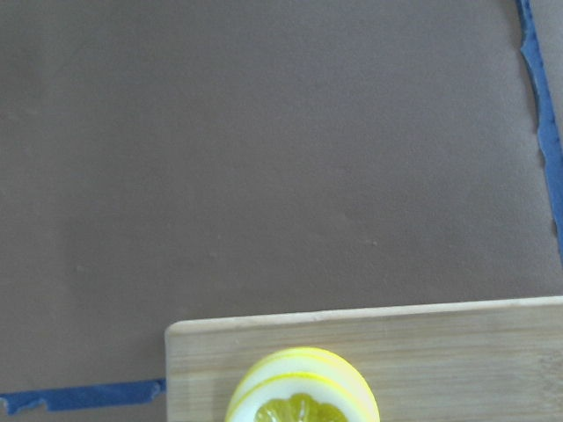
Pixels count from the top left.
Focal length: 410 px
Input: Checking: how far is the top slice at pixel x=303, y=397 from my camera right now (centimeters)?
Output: About 14.1 centimeters.
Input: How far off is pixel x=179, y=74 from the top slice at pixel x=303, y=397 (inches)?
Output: About 6.4 inches.
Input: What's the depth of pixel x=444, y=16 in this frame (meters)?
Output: About 0.205 meters.
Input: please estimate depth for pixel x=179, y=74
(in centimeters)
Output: About 20.9 centimeters.
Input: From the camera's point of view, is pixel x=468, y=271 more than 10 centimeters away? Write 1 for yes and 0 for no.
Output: 1
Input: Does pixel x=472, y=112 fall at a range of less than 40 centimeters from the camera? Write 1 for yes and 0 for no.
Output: 1
